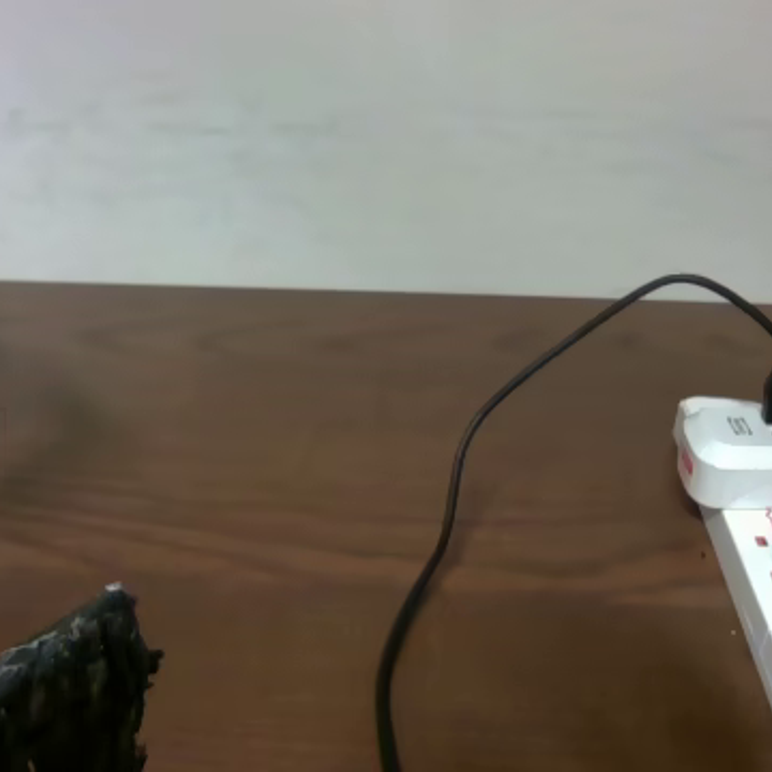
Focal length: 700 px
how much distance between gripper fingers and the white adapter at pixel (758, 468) 26.3 centimetres
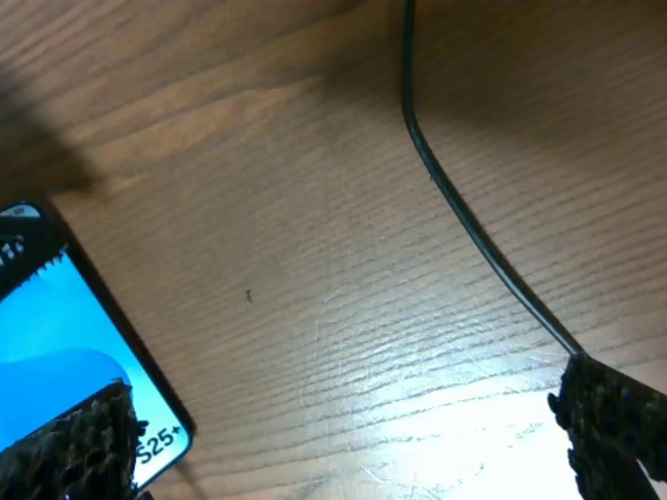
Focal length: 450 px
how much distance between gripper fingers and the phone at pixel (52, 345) 20.9 centimetres
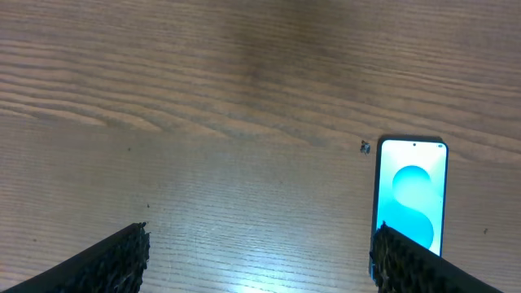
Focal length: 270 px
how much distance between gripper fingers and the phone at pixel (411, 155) 24.9 centimetres
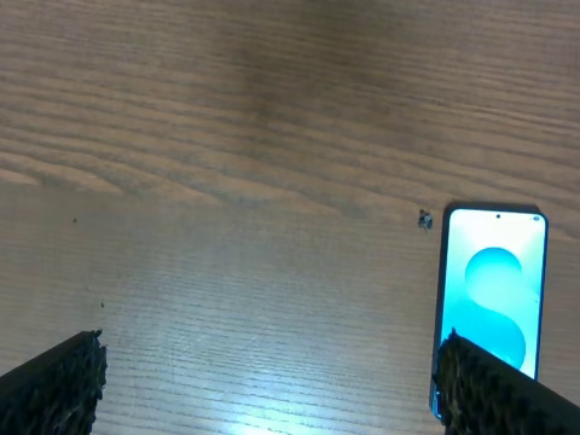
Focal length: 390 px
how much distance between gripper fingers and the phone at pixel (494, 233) 24.9 centimetres
